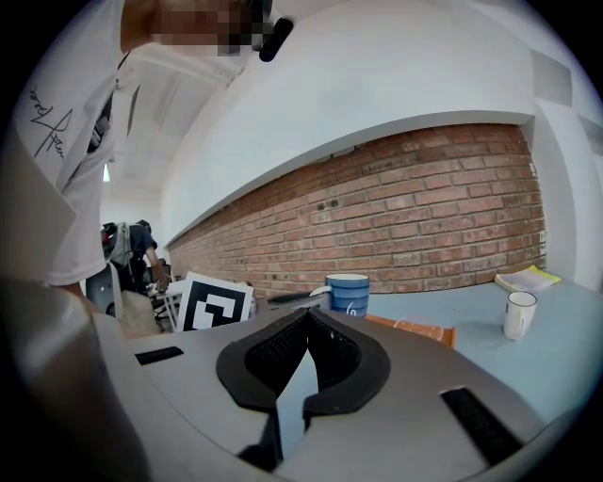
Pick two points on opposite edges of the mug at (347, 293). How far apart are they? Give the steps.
Real span ~ 8.6 cm
Opposite edges: (314, 290), (369, 296)
Apparent span = sqrt((369 - 314)**2 + (296 - 290)**2) = 55 px
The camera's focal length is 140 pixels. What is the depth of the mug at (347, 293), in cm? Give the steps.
Distance from the camera = focal length * real span / apparent span = 140 * 8.6 / 55 = 21.9 cm
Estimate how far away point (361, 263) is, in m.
0.607
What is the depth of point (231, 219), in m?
1.073
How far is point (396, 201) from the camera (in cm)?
51.5
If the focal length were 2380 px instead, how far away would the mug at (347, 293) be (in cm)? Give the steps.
Distance from the camera = focal length * real span / apparent span = 2380 * 8.6 / 55 = 372.1 cm
